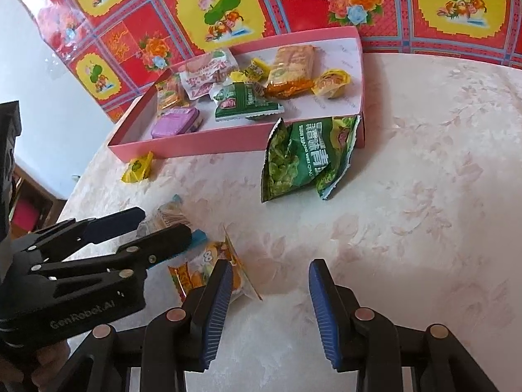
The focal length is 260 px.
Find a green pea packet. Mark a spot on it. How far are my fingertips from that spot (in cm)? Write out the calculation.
Where the fingertips would meet: pixel (274, 270), depth ~ 12.9 cm
Green pea packet: pixel (305, 153), depth ~ 14.6 cm
Forward = object depth - fingertip depth = 14.6 - 12.9 = 1.7 cm
Right of the fingertips ~ 1.8 cm
Down from the fingertips ~ -6.4 cm
Distance = sqrt(forward**2 + right**2 + down**2) = sqrt(1.7**2 + 1.8**2 + (-6.4)**2) = 6.9 cm
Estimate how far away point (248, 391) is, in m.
0.11
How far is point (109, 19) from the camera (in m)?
0.25
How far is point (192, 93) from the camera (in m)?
0.27
